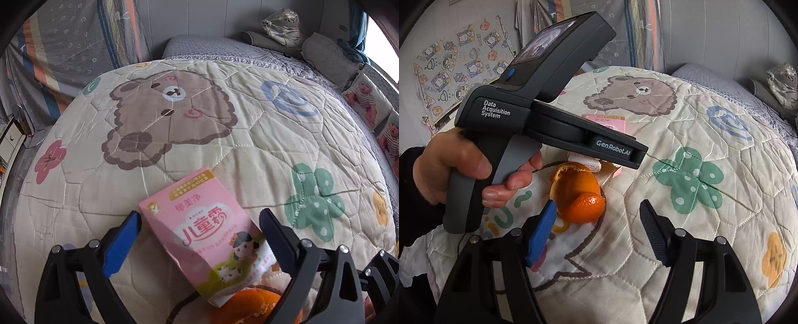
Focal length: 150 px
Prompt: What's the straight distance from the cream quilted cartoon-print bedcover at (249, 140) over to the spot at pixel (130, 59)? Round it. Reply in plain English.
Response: approx 128 centimeters

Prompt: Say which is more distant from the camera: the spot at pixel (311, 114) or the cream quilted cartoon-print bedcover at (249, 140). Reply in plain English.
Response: That's the spot at pixel (311, 114).

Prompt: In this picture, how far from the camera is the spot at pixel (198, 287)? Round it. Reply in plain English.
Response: It's about 8 centimeters away.

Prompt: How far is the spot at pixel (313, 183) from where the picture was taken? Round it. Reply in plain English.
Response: Somewhere near 14 centimeters.

